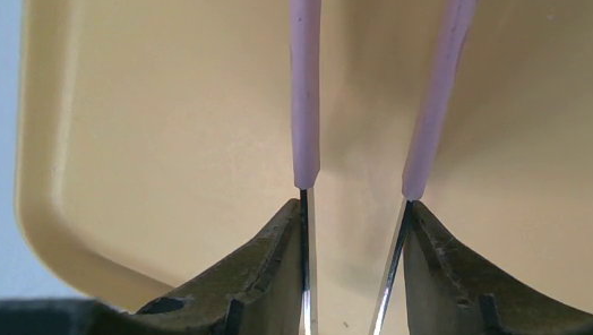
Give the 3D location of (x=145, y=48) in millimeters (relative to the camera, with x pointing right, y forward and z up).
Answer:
(-46, 157, 37)

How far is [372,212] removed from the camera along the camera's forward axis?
0.544ft

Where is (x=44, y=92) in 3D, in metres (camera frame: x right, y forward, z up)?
(-0.083, 0.174, 0.025)

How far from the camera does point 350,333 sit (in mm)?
198

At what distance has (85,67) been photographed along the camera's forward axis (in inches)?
6.56

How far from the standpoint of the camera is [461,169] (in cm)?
14.8

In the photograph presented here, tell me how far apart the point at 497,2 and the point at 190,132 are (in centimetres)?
10.5

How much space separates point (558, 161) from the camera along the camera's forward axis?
13.8 cm

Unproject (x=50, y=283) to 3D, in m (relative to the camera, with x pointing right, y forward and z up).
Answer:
(-0.107, 0.230, -0.051)

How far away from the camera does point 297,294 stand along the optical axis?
115 mm

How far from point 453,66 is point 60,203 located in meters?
0.156

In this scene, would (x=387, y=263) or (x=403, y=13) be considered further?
(x=387, y=263)

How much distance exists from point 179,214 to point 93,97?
0.050 meters

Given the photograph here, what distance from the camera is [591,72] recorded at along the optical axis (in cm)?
12.3

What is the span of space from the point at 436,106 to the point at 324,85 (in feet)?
0.112

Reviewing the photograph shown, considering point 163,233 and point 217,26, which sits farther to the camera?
point 163,233

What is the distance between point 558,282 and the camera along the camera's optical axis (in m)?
0.160

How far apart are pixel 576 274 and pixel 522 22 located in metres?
0.090

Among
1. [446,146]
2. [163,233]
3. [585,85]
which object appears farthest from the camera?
[163,233]

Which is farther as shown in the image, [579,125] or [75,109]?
[75,109]

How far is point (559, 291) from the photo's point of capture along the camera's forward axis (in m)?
0.161

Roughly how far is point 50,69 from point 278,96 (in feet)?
0.252

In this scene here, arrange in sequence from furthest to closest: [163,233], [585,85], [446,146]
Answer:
[163,233], [446,146], [585,85]
